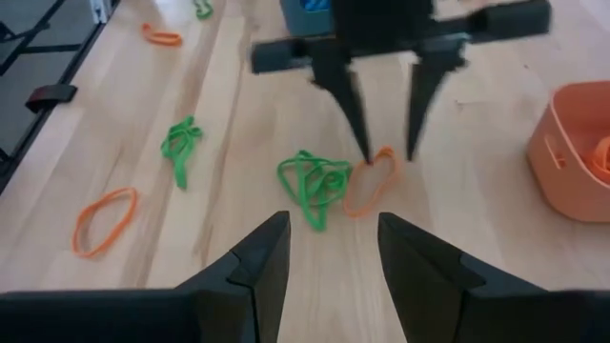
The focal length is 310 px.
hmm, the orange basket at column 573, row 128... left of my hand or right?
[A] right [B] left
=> [A] right
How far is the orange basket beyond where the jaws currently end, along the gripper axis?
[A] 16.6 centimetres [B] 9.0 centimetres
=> [A] 16.6 centimetres
